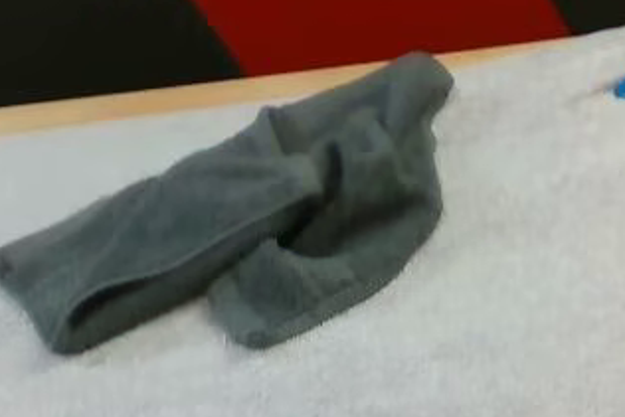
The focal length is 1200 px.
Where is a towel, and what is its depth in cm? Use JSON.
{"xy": [315, 202], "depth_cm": 63.6}
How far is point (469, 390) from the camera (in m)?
0.55
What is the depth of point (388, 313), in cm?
60.4
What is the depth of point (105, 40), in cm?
112.9
